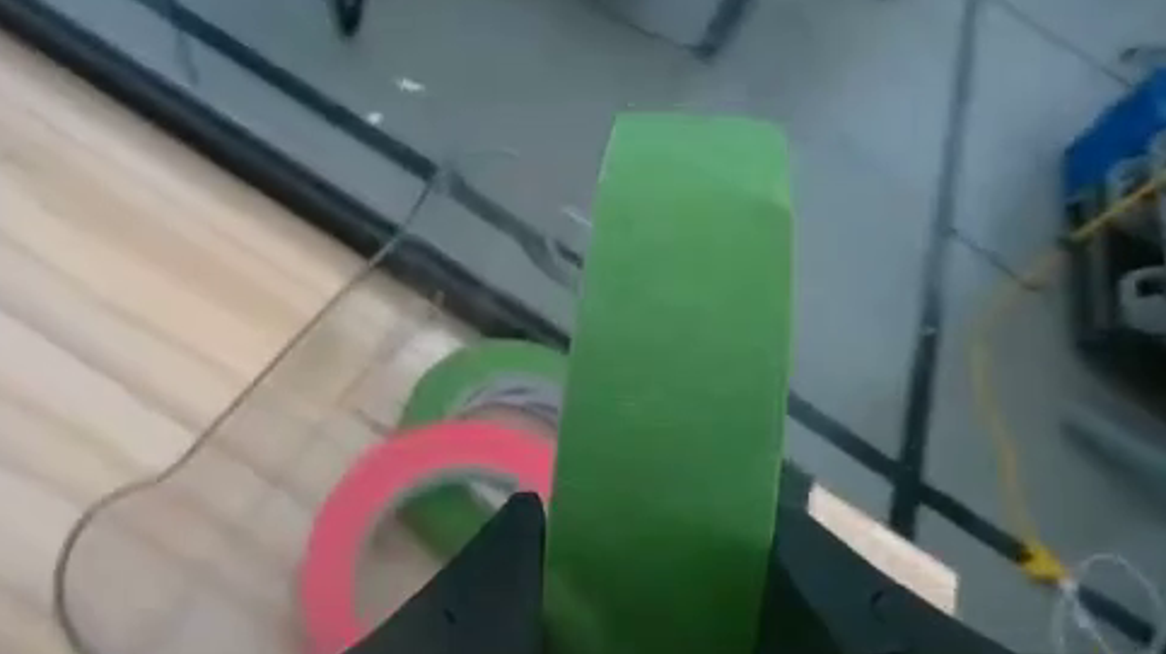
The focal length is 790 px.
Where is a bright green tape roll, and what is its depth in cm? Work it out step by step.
Pixel: (679, 360)
Edge pixels: (559, 456), (775, 482)
Size in the image = sqrt((775 - 559)**2 + (482 - 456)**2) = 218 px
Real size ~ 2.3 cm
Depth = focal length * real size / size in the image = 790 * 2.3 / 218 = 8.3 cm
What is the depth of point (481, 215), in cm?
44.3
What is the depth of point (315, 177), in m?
0.411
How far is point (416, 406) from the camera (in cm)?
35.2
